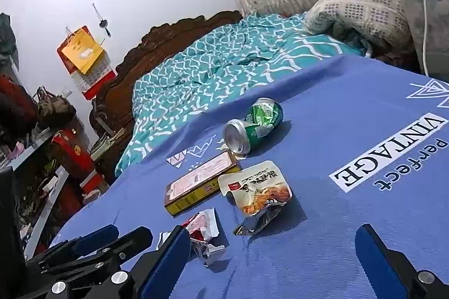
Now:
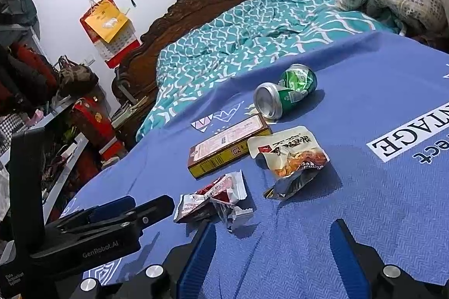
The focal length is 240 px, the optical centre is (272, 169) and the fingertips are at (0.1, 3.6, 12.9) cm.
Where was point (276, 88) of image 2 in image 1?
[243, 125]
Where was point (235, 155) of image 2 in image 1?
[208, 192]
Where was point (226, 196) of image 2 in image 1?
[200, 235]
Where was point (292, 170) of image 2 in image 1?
[258, 207]
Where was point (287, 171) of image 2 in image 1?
[254, 207]
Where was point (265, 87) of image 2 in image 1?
[233, 124]
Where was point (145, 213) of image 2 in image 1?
[122, 249]
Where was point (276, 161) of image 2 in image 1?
[244, 198]
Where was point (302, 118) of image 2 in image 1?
[269, 151]
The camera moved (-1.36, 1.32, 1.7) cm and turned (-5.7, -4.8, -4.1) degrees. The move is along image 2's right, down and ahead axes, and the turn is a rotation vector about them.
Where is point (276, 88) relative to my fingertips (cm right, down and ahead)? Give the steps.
Same point in image 1: (243, 125)
Lens distortion: too large to triangulate
Depth ≈ 32.9 cm
Right of the camera ≈ 0.6 cm
Down from the camera ≈ -11.6 cm
From the fingertips = (right, down, depth) − fingertips = (0.6, -11.6, 32.9) − (0.1, 3.6, 12.9) = (0.5, -15.2, 20.0) cm
If I closed now, would that point be between the fingertips? no
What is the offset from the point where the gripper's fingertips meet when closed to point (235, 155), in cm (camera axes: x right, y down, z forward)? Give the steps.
Same point in image 1: (208, 192)
Lens distortion: small
Without the rotation = (208, 192) rotated by (5.7, 4.8, 4.1) degrees = (229, 164)
Parallax in y = 164 − 155 = 9 px, too small to triangulate
Depth ≈ 31.5 cm
Right of the camera = (x − centre x) × depth ÷ focal length = (235 − 272) × 31.5 ÷ 240 = -4.9 cm
Down from the camera = (y − centre y) × depth ÷ focal length = (155 − 169) × 31.5 ÷ 240 = -1.8 cm
From the fingertips = (right, down, depth) − fingertips = (-4.9, -1.8, 31.5) − (0.1, 3.6, 12.9) = (-5.0, -5.4, 18.6) cm
If I closed now, would that point be between the fingertips? no
